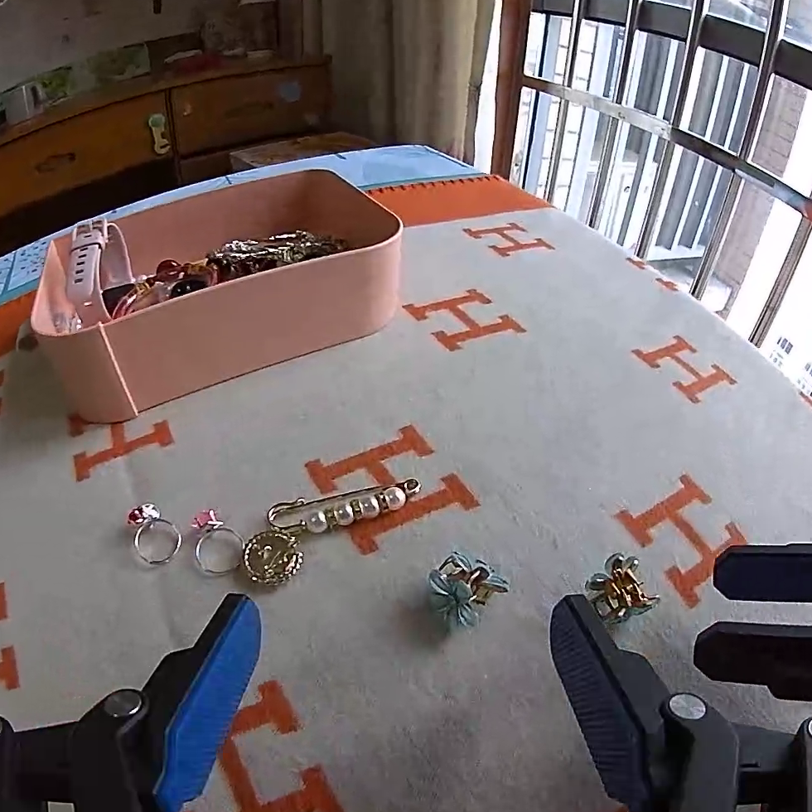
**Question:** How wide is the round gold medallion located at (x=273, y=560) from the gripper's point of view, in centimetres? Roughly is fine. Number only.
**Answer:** 2

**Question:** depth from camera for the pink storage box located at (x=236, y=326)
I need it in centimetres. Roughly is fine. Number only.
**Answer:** 20

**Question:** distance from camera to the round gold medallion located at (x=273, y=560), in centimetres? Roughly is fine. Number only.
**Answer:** 16

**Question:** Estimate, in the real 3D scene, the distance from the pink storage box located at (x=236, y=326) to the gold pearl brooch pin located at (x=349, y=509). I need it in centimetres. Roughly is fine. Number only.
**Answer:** 9

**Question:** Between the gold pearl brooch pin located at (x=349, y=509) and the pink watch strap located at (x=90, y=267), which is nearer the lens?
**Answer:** gold pearl brooch pin

